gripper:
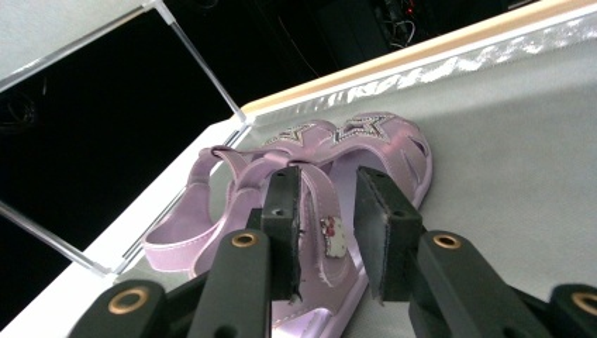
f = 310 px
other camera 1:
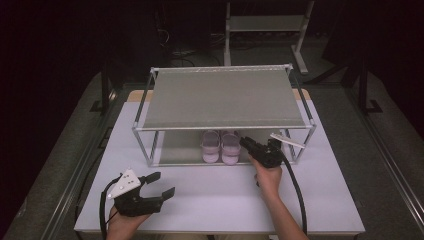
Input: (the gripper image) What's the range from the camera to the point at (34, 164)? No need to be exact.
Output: 87 centimetres
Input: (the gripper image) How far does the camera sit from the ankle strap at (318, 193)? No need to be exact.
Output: 10 centimetres
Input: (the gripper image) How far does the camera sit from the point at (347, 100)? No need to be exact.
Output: 32 centimetres
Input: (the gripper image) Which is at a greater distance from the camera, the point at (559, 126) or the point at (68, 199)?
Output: the point at (68, 199)
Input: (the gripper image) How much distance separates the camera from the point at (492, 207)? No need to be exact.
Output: 14 centimetres
